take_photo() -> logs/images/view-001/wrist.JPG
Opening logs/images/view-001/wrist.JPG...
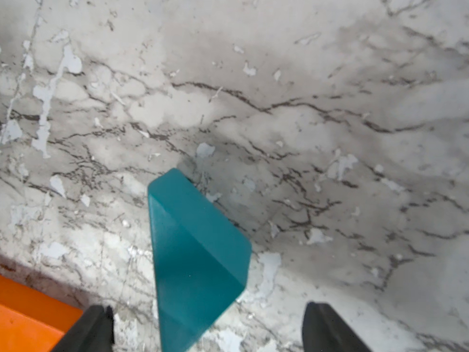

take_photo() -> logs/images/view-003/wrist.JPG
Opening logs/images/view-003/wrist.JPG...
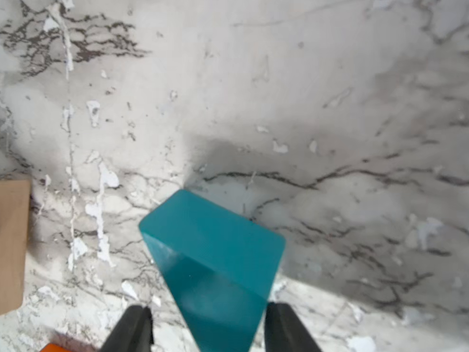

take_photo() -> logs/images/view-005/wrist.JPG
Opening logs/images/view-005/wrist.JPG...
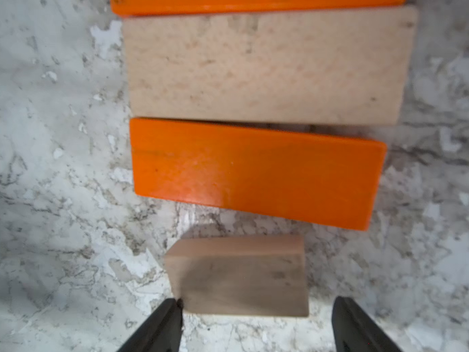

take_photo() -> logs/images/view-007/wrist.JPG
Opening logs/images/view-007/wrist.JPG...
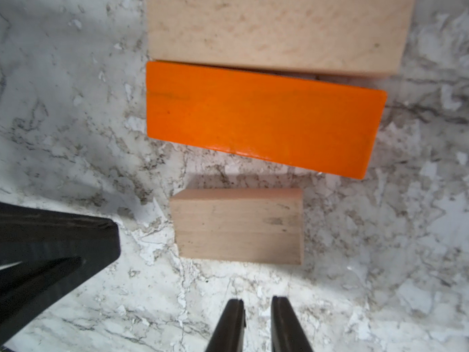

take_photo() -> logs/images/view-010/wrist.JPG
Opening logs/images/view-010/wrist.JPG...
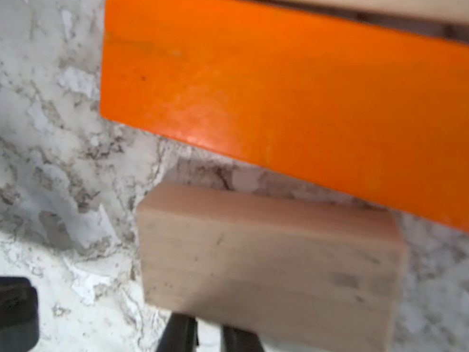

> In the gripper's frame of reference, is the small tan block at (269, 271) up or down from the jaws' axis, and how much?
up: 3.2 centimeters
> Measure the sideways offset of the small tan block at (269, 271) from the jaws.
right: 1.5 centimeters
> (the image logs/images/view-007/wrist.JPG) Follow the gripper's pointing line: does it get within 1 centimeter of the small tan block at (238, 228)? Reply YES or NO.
NO
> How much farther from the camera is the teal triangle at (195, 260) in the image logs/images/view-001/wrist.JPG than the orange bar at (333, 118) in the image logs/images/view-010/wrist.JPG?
3.3 centimeters
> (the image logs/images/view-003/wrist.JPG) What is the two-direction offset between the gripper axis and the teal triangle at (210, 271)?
right: 0.2 centimeters; up: 2.2 centimeters
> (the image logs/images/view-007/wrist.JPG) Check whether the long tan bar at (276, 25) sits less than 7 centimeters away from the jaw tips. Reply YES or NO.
NO
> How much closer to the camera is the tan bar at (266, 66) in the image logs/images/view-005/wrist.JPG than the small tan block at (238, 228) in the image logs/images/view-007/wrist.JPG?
2.7 centimeters
